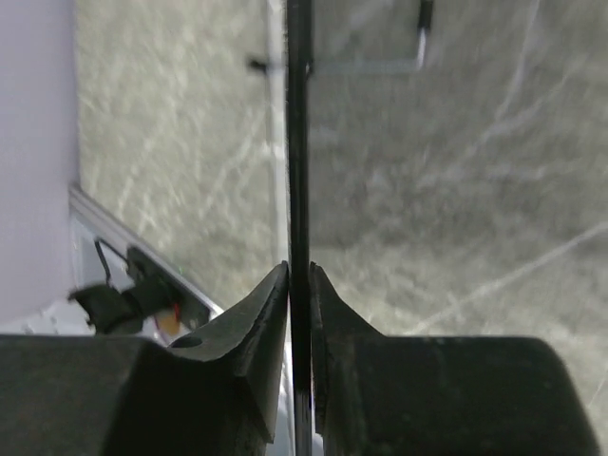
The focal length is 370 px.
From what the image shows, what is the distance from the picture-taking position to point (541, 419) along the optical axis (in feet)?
0.098

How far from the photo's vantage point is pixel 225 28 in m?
0.405

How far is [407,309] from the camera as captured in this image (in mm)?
387

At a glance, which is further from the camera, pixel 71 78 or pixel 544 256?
pixel 71 78

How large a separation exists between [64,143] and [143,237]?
23.5 cm

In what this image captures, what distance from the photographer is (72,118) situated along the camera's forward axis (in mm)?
649

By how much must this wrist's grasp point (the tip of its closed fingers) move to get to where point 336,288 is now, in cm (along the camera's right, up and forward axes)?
(3.4, -5.3, 28.2)

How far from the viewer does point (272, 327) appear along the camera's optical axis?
0.100m

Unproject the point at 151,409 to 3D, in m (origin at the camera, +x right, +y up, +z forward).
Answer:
(-0.015, -0.017, 0.034)

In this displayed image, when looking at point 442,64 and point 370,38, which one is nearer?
point 442,64

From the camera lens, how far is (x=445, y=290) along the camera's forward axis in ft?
1.176

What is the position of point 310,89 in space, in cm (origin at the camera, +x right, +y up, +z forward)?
(-0.1, 13.7, 37.3)

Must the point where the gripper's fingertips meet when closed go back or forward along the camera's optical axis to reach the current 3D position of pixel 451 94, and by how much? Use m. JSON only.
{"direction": "forward", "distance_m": 0.154}

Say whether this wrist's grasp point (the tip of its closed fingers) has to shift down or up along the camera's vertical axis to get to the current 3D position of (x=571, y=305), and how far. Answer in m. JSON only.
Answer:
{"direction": "down", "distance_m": 0.046}

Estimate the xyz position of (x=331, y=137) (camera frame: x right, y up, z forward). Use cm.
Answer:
(2.0, 8.9, 37.6)

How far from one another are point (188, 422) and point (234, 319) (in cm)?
4.6

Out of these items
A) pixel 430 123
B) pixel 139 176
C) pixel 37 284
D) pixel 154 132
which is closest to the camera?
pixel 430 123

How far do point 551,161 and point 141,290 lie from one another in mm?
560

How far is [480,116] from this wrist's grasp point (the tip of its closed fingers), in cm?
23.0

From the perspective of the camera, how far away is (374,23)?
0.319 meters

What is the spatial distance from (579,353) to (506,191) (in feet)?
0.494

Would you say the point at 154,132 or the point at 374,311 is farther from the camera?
the point at 154,132

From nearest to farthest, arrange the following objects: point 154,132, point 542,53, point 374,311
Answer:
point 542,53 < point 374,311 < point 154,132

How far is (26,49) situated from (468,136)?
62.9cm

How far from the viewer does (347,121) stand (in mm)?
361

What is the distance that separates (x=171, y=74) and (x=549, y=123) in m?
0.424

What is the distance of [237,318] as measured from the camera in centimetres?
9.1
